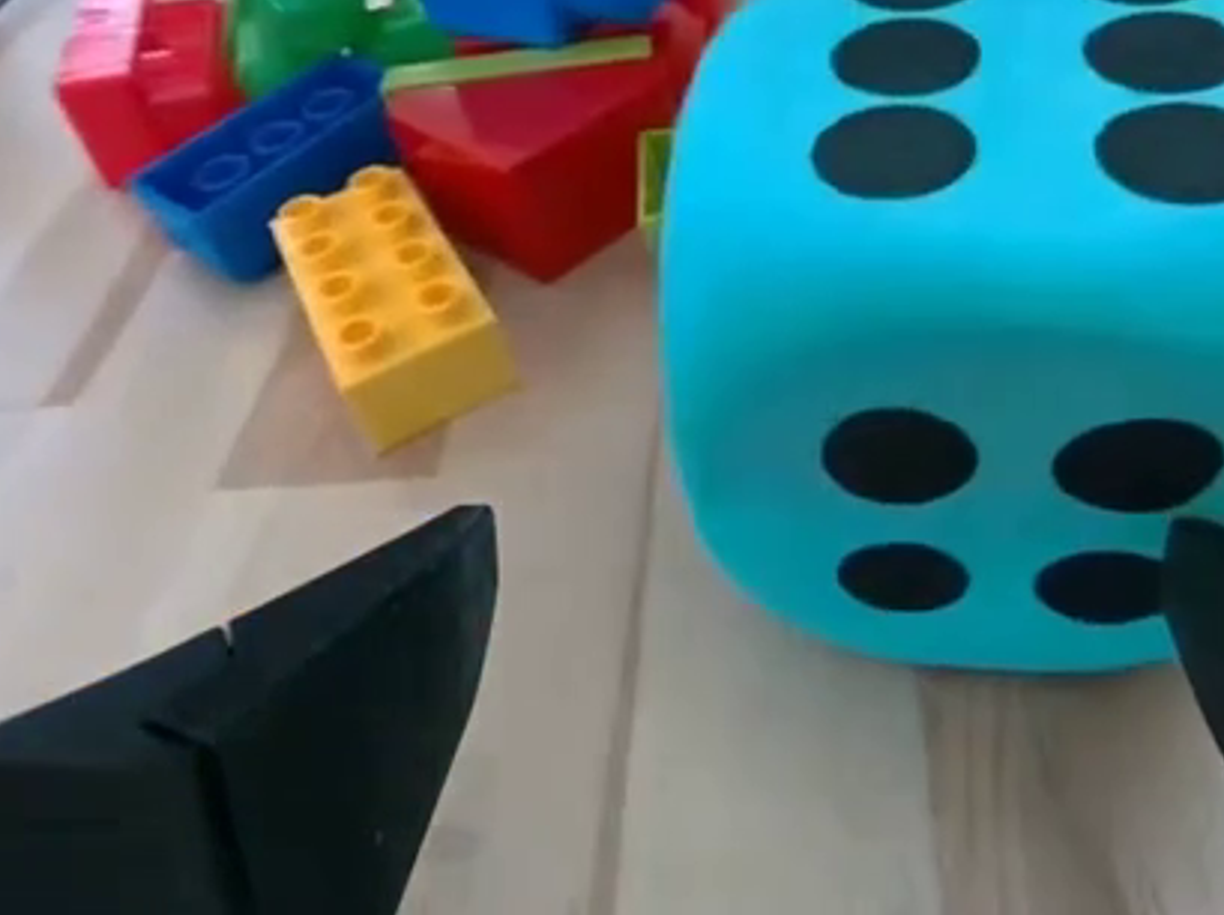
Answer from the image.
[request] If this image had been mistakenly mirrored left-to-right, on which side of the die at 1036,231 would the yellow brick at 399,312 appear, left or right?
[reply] right
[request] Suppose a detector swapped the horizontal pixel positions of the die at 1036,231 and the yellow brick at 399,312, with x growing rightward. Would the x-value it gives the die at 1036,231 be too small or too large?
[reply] too small
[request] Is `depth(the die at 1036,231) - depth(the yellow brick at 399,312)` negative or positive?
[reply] negative
